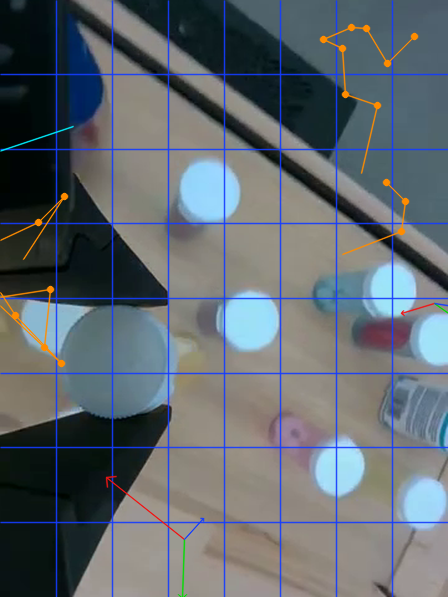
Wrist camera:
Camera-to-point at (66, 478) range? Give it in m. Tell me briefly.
I'd say 0.064m.
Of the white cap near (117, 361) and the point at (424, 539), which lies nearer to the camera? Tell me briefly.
The white cap near (117, 361) is closer.
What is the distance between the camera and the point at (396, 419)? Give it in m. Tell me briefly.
Close to 0.246m.
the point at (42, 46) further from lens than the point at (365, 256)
no
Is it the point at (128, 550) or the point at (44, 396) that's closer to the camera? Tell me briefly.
Going with the point at (44, 396).
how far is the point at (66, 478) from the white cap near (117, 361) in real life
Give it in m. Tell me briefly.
That's roughly 0.030m.
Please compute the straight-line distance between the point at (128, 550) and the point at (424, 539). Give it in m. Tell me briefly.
Just about 0.243m.
